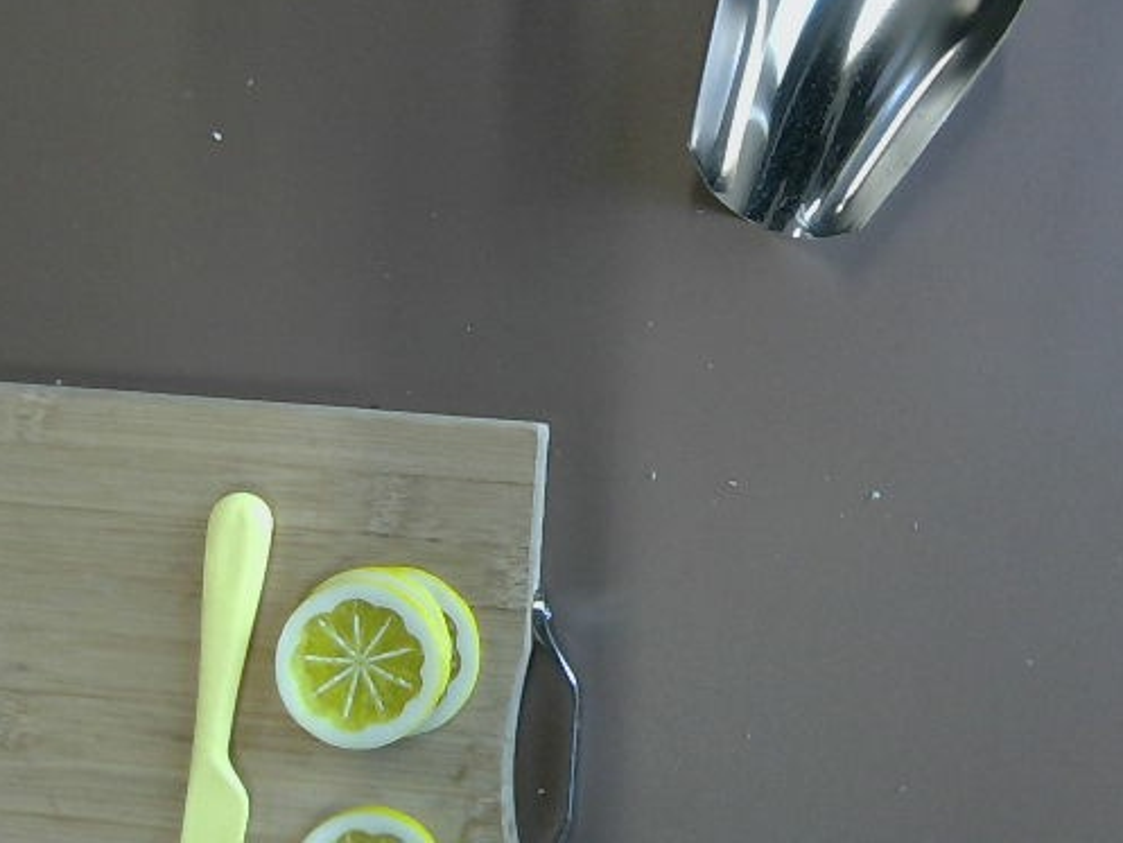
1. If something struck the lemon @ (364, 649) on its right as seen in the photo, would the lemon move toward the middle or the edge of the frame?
The edge.
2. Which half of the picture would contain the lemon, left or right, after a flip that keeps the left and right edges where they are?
Left.
